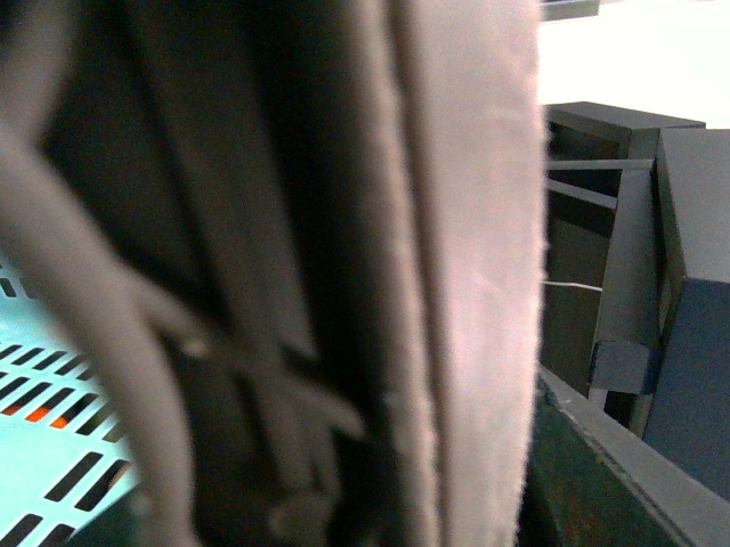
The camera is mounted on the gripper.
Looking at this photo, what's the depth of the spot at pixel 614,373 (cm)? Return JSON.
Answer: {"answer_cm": 24.6}
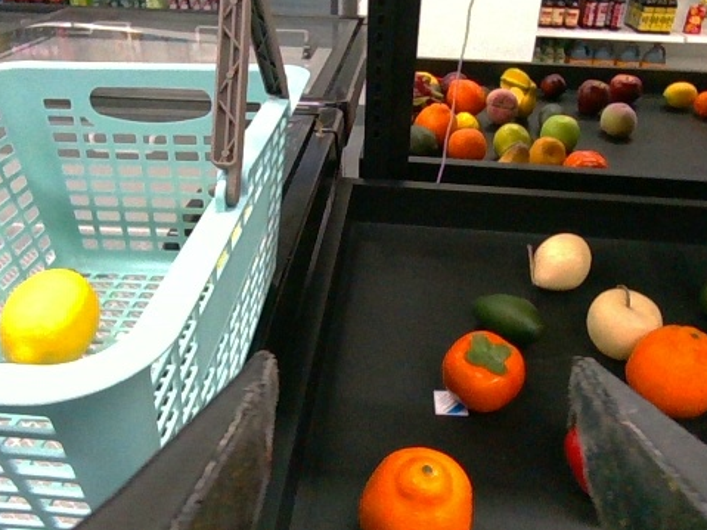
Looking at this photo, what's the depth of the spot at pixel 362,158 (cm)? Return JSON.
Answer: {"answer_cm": 98.5}
